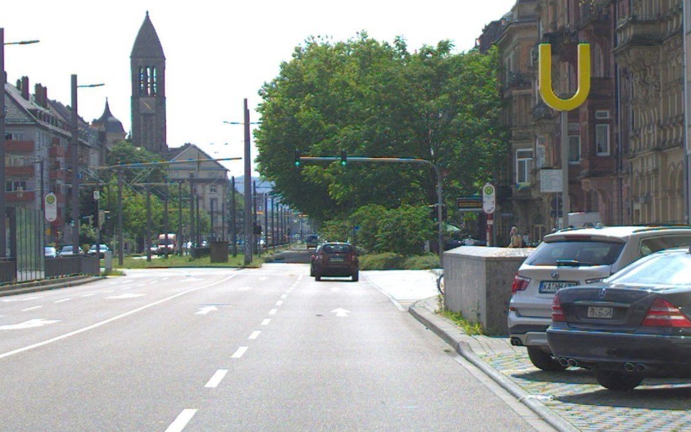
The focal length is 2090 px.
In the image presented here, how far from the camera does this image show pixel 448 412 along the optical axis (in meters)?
18.3

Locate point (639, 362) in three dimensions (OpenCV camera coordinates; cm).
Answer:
(273, 136, 1930)

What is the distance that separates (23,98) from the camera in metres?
71.8

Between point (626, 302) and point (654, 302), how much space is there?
0.88 ft

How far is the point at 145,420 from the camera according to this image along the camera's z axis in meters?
17.2

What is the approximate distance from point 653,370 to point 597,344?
25.6 inches

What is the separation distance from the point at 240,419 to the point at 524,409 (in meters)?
2.83

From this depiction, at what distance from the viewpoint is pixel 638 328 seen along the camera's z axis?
19.3 metres

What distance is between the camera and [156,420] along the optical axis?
56.4ft

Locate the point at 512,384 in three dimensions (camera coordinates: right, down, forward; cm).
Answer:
(176, 177, 2193)

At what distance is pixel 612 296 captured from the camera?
64.2 ft

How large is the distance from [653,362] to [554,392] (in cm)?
157

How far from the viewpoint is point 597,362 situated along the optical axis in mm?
19671

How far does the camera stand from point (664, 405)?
1887cm

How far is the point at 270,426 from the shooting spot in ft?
54.9

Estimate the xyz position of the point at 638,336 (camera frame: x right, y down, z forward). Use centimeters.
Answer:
(272, 111, 1927)
